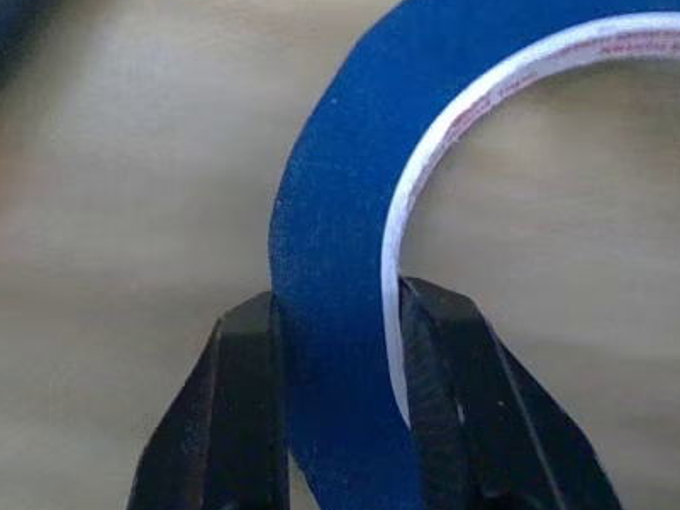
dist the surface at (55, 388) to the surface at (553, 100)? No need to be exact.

4 inches

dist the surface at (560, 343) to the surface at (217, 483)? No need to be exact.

3 inches

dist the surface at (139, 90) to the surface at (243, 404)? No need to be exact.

3 inches

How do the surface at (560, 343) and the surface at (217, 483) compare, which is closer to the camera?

the surface at (217, 483)

